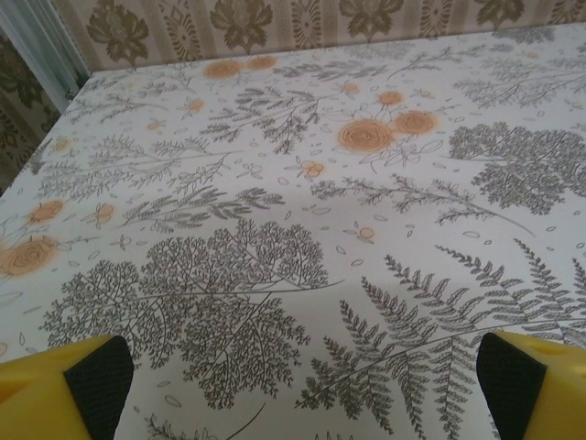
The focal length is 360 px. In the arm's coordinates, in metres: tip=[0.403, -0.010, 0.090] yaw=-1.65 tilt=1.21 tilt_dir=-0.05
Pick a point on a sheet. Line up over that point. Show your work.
Sheet: pixel (304, 231)
Where the gripper would land: (318, 425)
Error right in the picture ≈ -0.004 m
Error up in the picture ≈ 0.104 m
Picture right, in the arm's axes = (cos(yaw), sin(yaw)) = (cos(-1.65), sin(-1.65)) = (-0.079, -0.997)
Picture up, in the arm's axes = (-sin(yaw), cos(yaw)) = (0.997, -0.079)
Move = error right × picture right + error up × picture up = -0.004 × (-0.079, -0.997) + 0.104 × (0.997, -0.079) = (0.104, -0.004) m
Target = tip + move = (0.403, -0.010) + (0.104, -0.004) = (0.507, -0.014) m
Length of the move = √(0.104² + (-0.004)²) = 0.104 m
Lined up already (within 0.02 m)? 0.104 ≥ 0.02, so no
